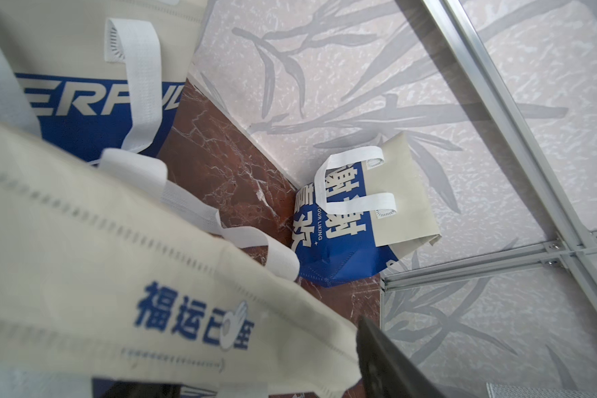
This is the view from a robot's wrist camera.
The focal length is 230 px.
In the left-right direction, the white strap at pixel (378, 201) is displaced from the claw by 0.16 m to the right.
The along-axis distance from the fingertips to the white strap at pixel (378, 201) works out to 0.24 m.
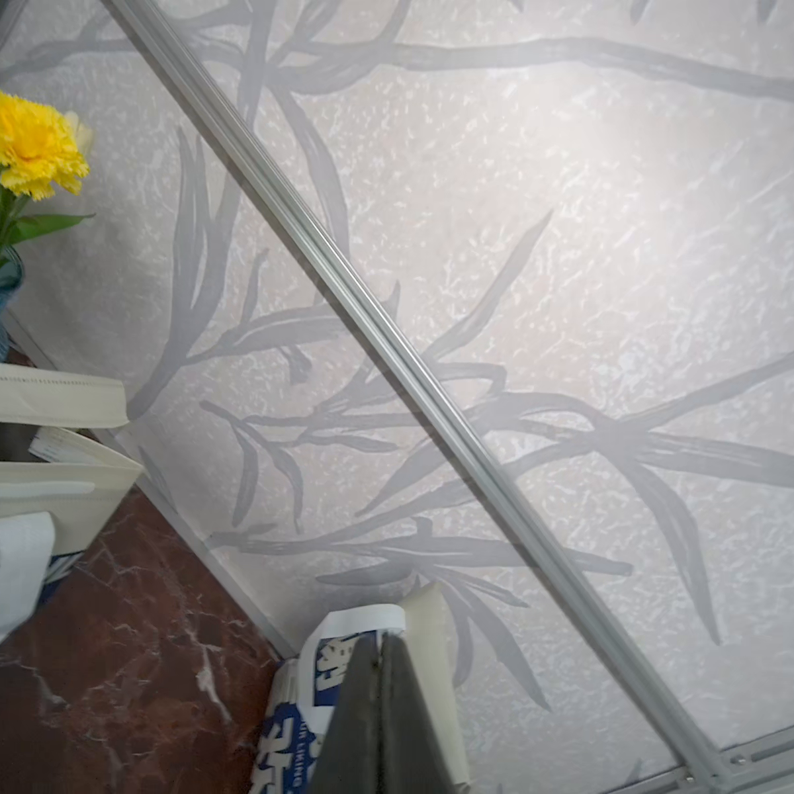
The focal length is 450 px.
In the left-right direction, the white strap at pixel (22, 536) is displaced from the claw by 0.20 m to the left.
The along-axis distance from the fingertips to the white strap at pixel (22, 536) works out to 0.12 m.
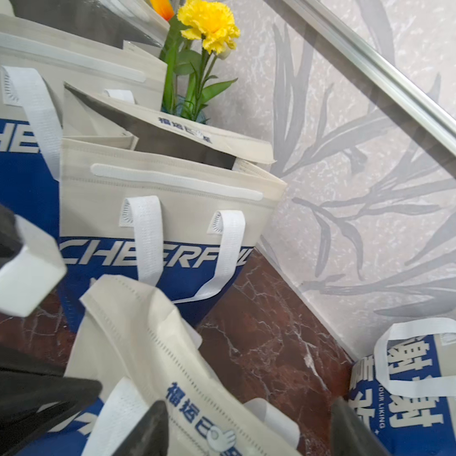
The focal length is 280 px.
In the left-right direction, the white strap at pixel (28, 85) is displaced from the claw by 0.20 m to the left.
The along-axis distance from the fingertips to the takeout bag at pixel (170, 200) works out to 0.18 m.
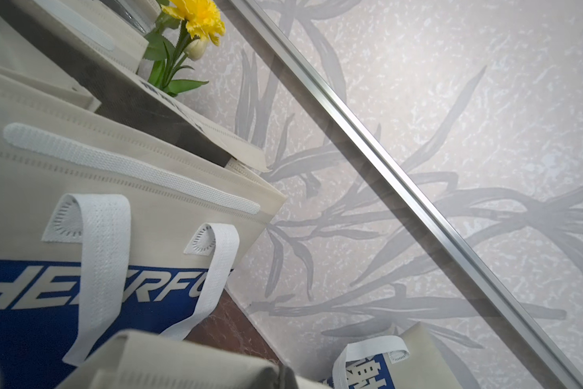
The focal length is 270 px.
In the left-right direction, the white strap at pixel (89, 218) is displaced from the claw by 0.10 m to the left.
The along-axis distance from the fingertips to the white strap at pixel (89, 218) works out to 0.07 m.
